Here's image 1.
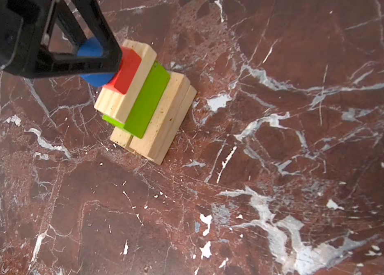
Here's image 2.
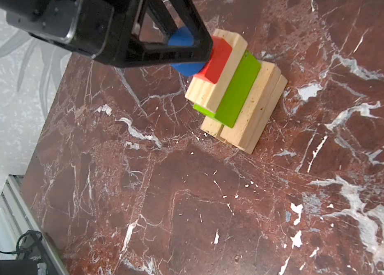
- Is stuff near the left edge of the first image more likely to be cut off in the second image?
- no
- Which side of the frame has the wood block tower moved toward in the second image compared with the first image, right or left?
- right
